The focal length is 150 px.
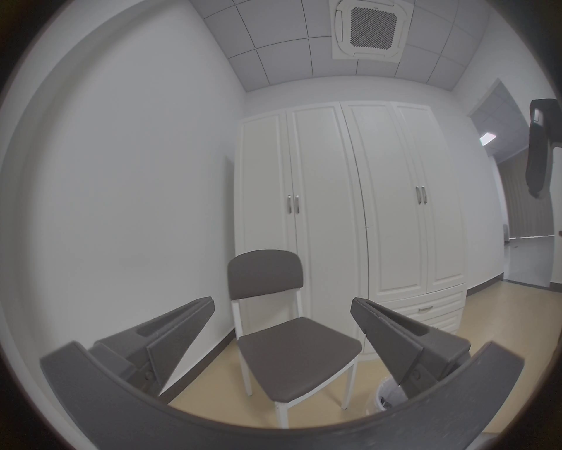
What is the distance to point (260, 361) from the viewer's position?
0.40 metres

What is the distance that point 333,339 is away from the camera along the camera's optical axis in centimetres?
48.7

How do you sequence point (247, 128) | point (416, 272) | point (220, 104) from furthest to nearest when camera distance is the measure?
point (220, 104)
point (247, 128)
point (416, 272)

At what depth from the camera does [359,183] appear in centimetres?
80.4

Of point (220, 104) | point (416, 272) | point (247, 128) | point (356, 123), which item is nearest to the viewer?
point (416, 272)

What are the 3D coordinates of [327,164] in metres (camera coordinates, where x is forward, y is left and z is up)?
(0.855, -0.278, 0.369)

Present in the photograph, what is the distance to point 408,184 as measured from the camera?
732mm

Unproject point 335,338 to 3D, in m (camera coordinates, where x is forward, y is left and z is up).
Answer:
(0.497, -0.216, -0.447)

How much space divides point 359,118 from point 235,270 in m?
1.19

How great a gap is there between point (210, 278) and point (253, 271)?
52.0 centimetres

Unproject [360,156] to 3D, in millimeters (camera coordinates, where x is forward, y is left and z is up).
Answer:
(811, -484, 421)

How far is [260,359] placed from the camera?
16.06 inches

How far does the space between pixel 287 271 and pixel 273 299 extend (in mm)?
265

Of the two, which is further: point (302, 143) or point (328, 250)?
point (302, 143)

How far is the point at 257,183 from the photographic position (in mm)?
948

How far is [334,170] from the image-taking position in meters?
0.84

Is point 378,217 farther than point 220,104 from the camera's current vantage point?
No

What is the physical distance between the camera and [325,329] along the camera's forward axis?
22.63 inches

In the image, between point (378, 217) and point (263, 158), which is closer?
point (378, 217)

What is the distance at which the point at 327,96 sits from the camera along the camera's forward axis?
142.7cm

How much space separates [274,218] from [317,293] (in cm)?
50.6

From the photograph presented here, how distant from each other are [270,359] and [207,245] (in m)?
0.81

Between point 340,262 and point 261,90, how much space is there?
2.32 meters
